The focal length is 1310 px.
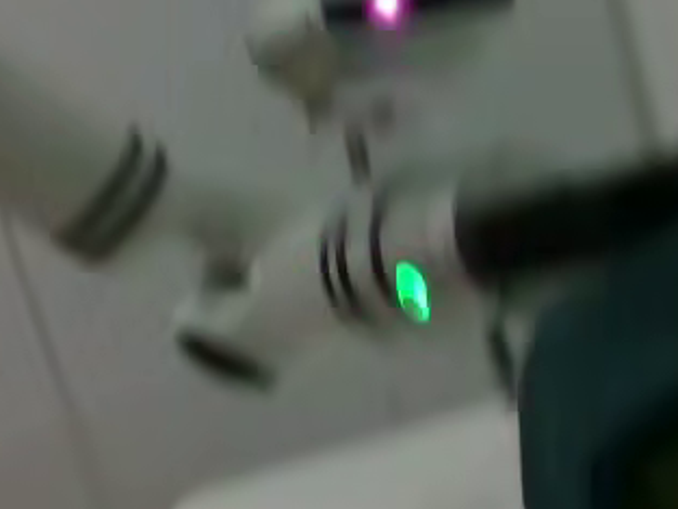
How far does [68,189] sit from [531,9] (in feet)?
3.411

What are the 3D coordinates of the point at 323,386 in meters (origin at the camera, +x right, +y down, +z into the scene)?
(-0.018, 0.158, 1.565)

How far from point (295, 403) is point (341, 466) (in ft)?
2.677

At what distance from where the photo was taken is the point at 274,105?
58.44 inches

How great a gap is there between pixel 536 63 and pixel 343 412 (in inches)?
18.55

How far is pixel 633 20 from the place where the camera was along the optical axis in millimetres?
1406

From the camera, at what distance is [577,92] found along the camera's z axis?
58.36 inches

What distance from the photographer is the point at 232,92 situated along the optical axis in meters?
1.482

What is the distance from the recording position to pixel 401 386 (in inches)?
61.68

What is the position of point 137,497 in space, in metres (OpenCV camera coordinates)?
(-0.239, 0.289, 1.584)

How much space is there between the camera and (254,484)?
785 mm

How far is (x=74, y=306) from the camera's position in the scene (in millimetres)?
1540

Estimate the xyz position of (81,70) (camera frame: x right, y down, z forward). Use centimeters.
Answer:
(-28.5, -20.5, 147.5)

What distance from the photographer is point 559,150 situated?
1.492 m

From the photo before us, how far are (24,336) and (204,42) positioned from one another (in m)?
0.402

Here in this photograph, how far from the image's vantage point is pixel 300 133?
1490mm

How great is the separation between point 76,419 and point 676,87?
784 millimetres
